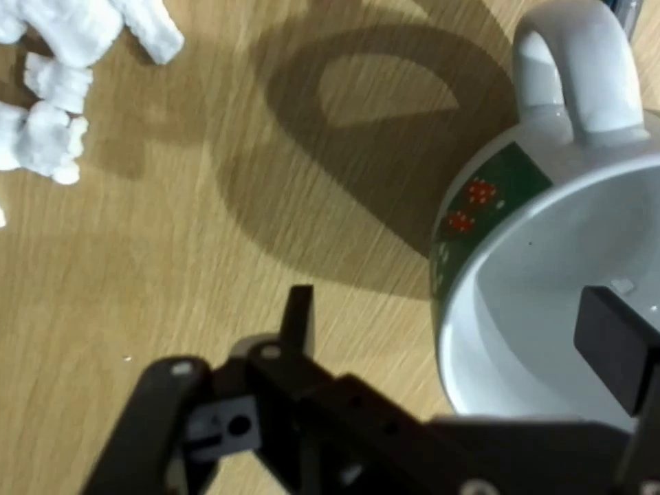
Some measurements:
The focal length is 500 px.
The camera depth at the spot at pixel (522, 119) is 6.7 in.
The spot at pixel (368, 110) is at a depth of 7.9 in.
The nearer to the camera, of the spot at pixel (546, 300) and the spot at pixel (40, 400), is the spot at pixel (546, 300).
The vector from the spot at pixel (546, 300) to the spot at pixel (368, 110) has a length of 4.7 in.
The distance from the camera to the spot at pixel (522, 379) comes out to 8.1 in.
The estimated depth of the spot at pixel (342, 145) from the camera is 8.2 in.
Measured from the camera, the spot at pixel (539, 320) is 9.0 in away.
